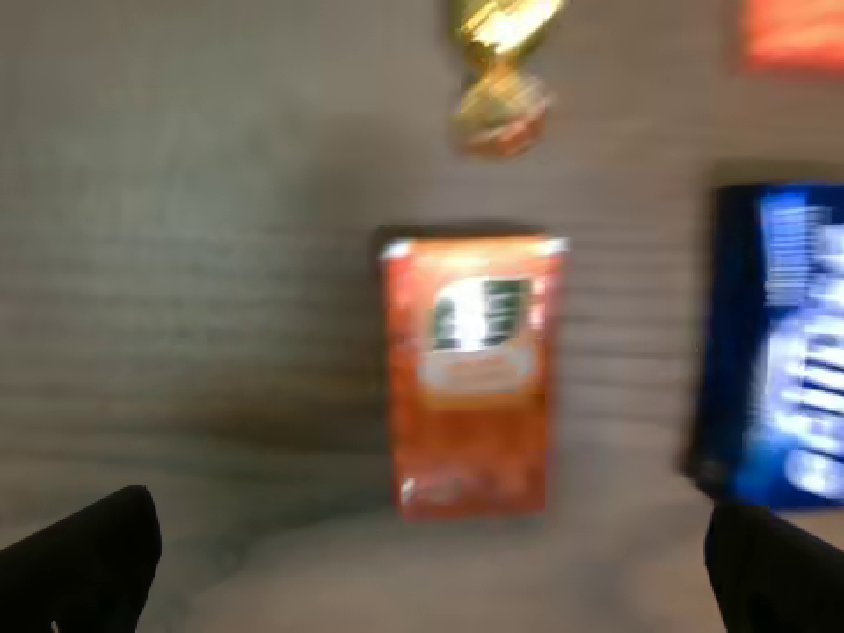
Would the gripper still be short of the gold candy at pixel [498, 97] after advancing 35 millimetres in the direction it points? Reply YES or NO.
YES
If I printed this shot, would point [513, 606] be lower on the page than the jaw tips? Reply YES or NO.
YES
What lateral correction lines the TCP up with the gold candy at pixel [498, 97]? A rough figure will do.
right 13 millimetres
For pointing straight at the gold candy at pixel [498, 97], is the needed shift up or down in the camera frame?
up
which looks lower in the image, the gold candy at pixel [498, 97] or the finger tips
the finger tips
